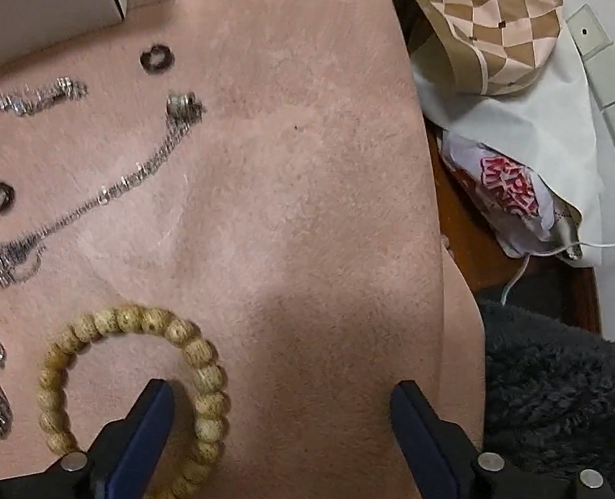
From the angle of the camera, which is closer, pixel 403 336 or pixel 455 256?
pixel 403 336

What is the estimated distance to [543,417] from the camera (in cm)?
13.7

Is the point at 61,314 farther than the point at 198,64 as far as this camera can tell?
No

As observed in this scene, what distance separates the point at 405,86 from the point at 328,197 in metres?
0.064

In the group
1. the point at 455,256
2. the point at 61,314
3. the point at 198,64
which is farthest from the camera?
the point at 455,256

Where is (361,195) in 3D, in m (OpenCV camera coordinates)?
(0.019, -0.020, 0.135)

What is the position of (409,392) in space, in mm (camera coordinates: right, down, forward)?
(31, 42, 104)

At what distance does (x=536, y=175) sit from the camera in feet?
1.440

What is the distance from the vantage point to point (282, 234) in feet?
0.422

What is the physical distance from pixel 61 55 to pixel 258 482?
20.1 centimetres

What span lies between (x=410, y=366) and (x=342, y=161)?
0.258 ft

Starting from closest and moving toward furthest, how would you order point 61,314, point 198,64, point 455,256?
point 61,314 → point 198,64 → point 455,256

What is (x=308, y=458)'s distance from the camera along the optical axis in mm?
117

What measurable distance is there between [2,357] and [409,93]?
199 mm

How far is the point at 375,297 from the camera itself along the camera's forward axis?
0.130 m

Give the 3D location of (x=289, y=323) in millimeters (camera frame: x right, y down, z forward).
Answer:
(-6, 25, 124)

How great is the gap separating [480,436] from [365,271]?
0.101 meters

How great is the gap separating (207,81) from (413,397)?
0.135 metres

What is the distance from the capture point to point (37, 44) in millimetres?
126

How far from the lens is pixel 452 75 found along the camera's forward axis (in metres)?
0.449

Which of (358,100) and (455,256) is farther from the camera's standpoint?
(455,256)

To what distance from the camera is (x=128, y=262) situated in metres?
0.120

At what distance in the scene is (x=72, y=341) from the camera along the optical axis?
112 mm
